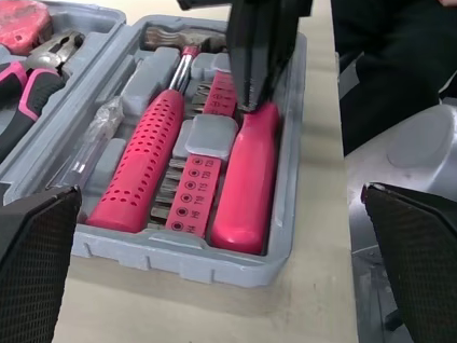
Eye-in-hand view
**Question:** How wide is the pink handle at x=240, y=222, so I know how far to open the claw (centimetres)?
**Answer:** 2.1cm.

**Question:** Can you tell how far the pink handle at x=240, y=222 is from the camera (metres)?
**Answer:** 0.168m.

